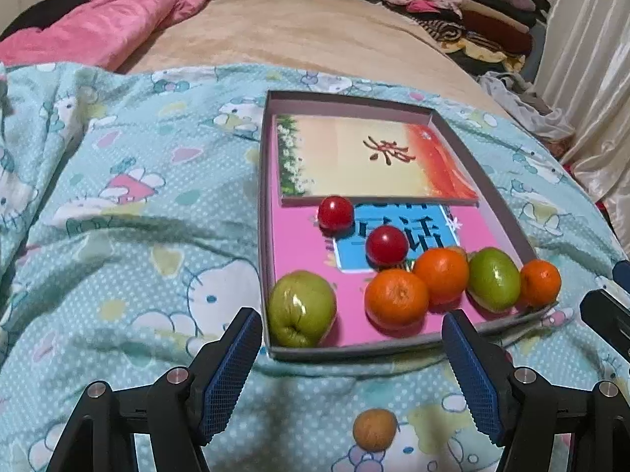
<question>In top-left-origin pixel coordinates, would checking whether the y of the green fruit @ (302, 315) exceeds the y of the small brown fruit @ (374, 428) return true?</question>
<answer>No.</answer>
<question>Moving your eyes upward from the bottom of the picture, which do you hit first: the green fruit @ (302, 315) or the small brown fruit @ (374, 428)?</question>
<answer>The small brown fruit.</answer>
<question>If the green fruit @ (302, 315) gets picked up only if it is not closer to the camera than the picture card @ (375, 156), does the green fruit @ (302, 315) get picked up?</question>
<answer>No.</answer>
